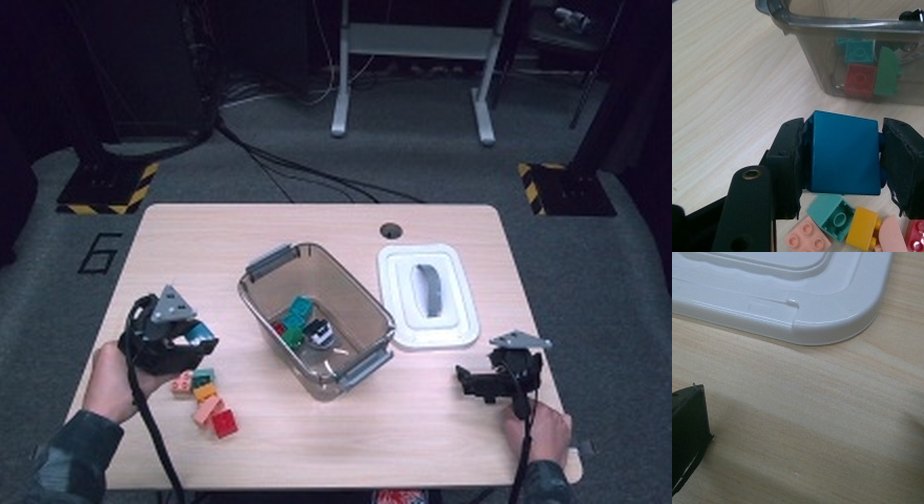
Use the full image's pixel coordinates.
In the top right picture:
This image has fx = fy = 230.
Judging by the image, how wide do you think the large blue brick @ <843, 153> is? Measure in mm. 29mm
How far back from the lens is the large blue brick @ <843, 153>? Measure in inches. 3.8in
